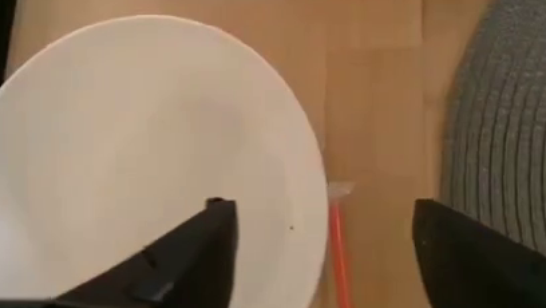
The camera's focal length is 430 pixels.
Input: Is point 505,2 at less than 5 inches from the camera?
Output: nope
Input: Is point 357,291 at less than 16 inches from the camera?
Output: yep
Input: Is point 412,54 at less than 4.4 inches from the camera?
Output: nope
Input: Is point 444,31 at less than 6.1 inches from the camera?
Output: nope
